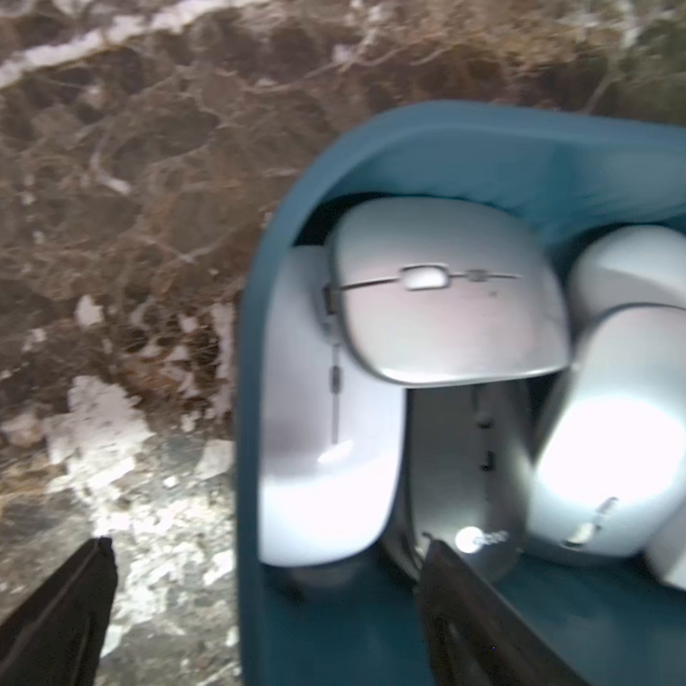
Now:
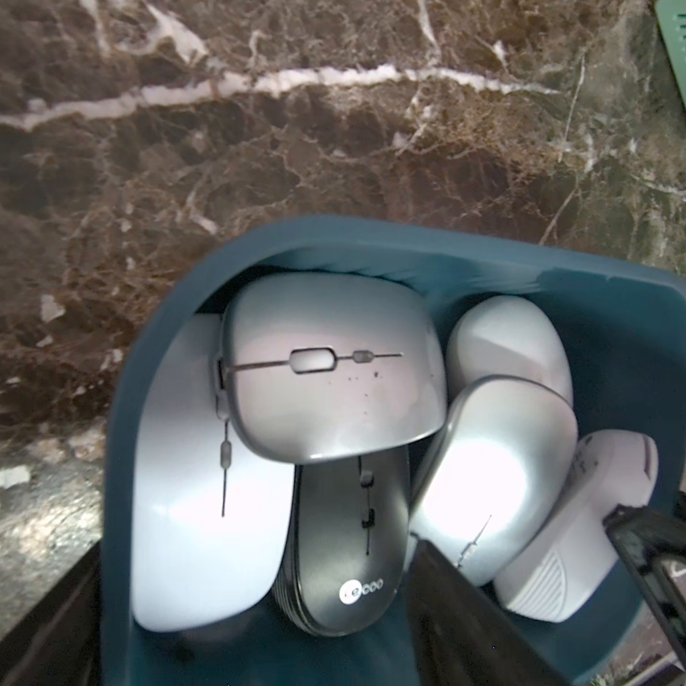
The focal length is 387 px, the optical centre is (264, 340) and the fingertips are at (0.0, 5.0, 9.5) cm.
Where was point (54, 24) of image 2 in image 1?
out of view
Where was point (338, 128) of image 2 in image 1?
[259, 53]
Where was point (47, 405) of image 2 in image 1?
out of view
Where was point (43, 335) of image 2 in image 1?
out of view
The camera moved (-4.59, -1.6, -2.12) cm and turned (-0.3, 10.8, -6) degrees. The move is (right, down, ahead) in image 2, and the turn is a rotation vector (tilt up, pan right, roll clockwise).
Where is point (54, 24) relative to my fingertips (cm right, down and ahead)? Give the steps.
Match in image 1: out of view, so can't triangulate
Estimated depth ≈ 11.2 cm
Right of the camera ≈ -6.1 cm
Down from the camera ≈ -8.6 cm
Offset = (right, down, depth) - fingertips = (-6.1, -8.6, 11.2) - (0.0, 5.0, 9.5) = (-6.1, -13.6, 1.7) cm
Would closing now pinch that exact spot? no
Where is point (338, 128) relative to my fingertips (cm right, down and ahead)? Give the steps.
Match in image 1: (259, 53)
Lens distortion: small
With the camera's turn undone = (259, 53) rotated by (0.3, -10.8, 6) degrees = (216, 43)
Parallax in x = 216 - 338 = -122 px
Pixels from centre = 216 - 264 = -48 px
Depth = (focal length * move right - pixels from centre * move ahead) / parallax = (387 * (-4.59) - (-48) * (-2.12)) / (-122) = (-1776.33 - 101.76) / (-122) = -1878.09 / (-122) = 15.4 cm
Right of the camera ≈ 2.9 cm
Down from the camera ≈ -7.9 cm
Offset = (right, down, depth) - fingertips = (2.9, -7.9, 15.4) - (0.0, 5.0, 9.5) = (2.9, -12.9, 5.9) cm
Would closing now pinch that exact spot? no
